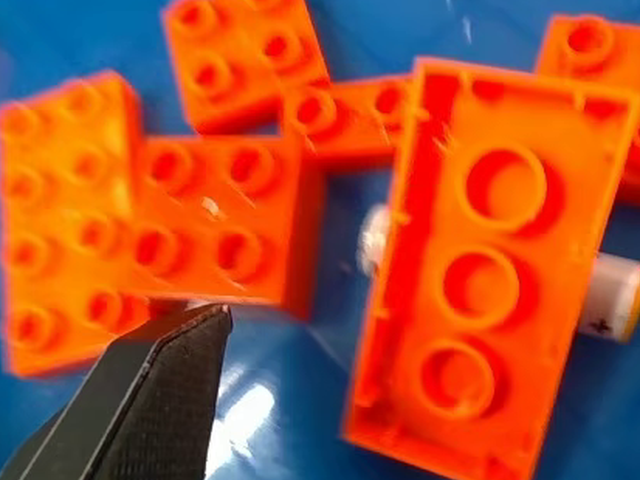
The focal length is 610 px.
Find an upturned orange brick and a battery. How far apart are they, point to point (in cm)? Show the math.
Upturned orange brick: at (487, 313), depth ≈ 9.7 cm
Battery: at (620, 301), depth ≈ 10.3 cm
Offset across the image ≈ 2.4 cm
Depth offset = 10.3 - 9.7 = 0.6 cm
Straight-line distance = sqrt(offset across the image^2 + depth offset^2) = sqrt(2.4^2 + 0.6^2) = 2.5 cm
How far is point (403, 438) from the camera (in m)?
0.104
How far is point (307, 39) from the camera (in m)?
0.133
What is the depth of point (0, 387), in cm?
12.8
